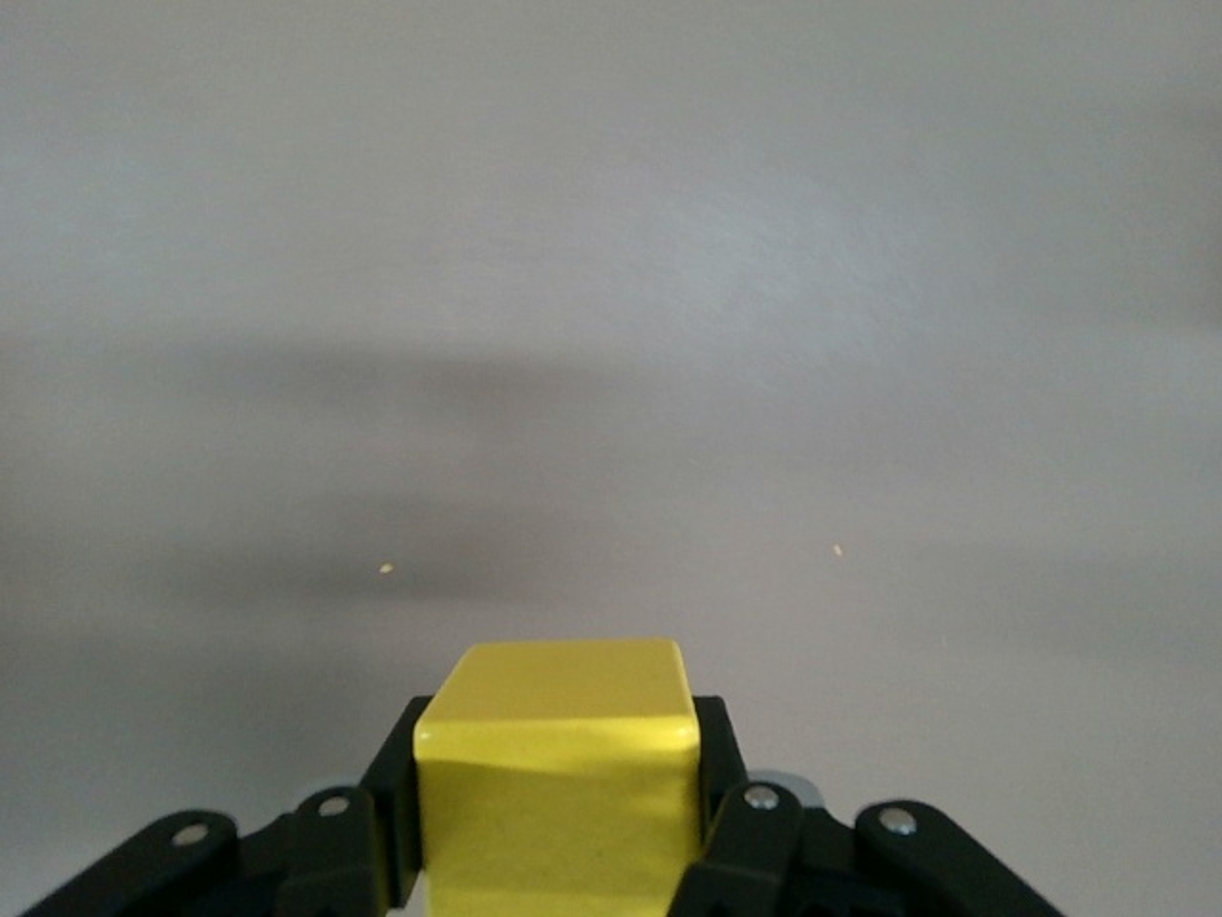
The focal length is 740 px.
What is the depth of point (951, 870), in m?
0.095
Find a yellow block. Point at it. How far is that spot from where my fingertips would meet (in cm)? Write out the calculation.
Where the fingertips would meet: at (566, 730), depth ≈ 16.4 cm
Yellow block: at (558, 749), depth ≈ 12.5 cm
Ahead = object depth − fingertip depth = 12.5 − 16.4 = -3.9 cm
Right of the fingertips ≈ 0.1 cm
Down from the fingertips ≈ -1.1 cm
Straight-line distance = √(ahead² + right² + down²) = √((-3.9)² + 0.1² + (-1.1)²) = 4.1 cm
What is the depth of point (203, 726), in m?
0.427
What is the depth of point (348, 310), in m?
0.379
